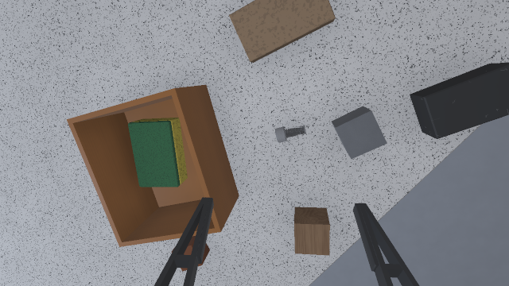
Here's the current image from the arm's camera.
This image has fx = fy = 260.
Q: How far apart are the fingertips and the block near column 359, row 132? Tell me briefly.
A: The gap is 198 mm.
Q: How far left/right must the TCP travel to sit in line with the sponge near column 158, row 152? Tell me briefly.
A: About 142 mm to the left.
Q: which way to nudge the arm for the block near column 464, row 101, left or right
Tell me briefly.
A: That's right.
